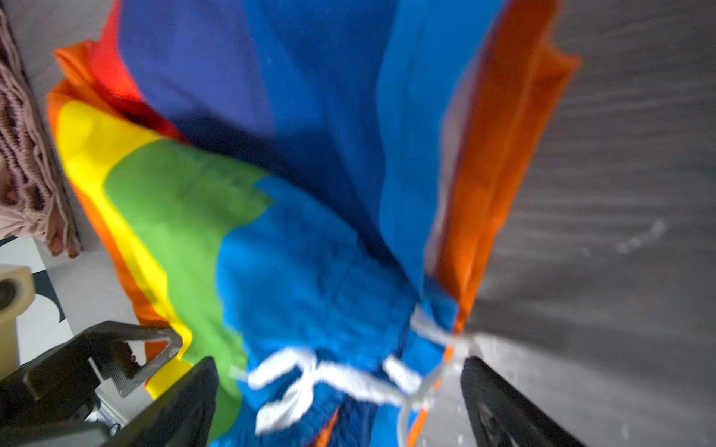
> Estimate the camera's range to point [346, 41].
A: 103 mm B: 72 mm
B
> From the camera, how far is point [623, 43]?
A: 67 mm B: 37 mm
A
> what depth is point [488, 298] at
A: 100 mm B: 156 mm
A
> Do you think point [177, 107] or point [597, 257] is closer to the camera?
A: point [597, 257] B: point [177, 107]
A
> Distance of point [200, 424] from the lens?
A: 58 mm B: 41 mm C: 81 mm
C
